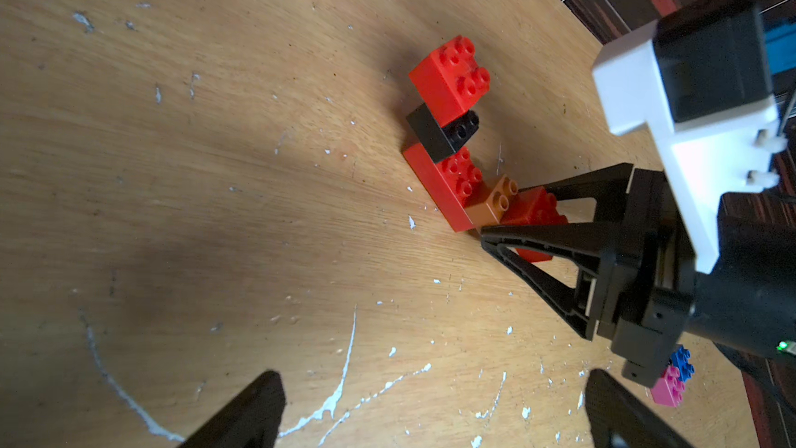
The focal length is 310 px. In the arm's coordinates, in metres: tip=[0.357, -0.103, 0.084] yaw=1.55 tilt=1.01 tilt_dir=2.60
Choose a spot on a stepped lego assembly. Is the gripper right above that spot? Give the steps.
Stepped lego assembly: at (458, 139)
Where the gripper would land: (329, 364)
Offset right in the picture: about 0.046 m
Offset up in the picture: about 0.112 m
Picture right, in the arm's axes = (cos(yaw), sin(yaw)) = (cos(1.55), sin(1.55)) = (0.021, 1.000)
Picture up, in the arm's axes = (-sin(yaw), cos(yaw)) = (-1.000, 0.021)
Move = offset right * picture right + offset up * picture up = 0.046 * (0.021, 1.000) + 0.112 * (-1.000, 0.021) = (-0.111, 0.048) m
Goal = tip + move = (0.357, -0.103) + (-0.111, 0.048) = (0.246, -0.055) m
Length of the move = sqrt((-0.111)^2 + 0.048^2) = 0.121 m
Lined up (within 0.02 m)? 0.121 >= 0.02, so no
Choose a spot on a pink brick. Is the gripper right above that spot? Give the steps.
Pink brick: at (668, 389)
Where the gripper would land: (329, 364)
Offset right in the picture: about 0.365 m
Offset up in the picture: about -0.040 m
Picture right, in the arm's axes = (cos(yaw), sin(yaw)) = (cos(1.55), sin(1.55)) = (0.021, 1.000)
Picture up, in the arm's axes = (-sin(yaw), cos(yaw)) = (-1.000, 0.021)
Move = offset right * picture right + offset up * picture up = 0.365 * (0.021, 1.000) + (-0.040) * (-1.000, 0.021) = (0.048, 0.364) m
Goal = tip + move = (0.357, -0.103) + (0.048, 0.364) = (0.405, 0.261) m
Length of the move = sqrt(0.048^2 + 0.364^2) = 0.367 m
Lined up (within 0.02 m)? 0.367 >= 0.02, so no
